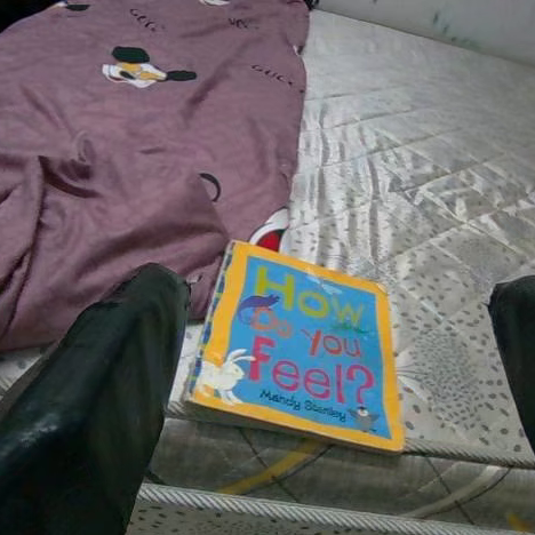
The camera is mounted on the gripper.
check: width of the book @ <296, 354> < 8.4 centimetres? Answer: no
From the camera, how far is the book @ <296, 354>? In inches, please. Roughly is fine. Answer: 15 inches
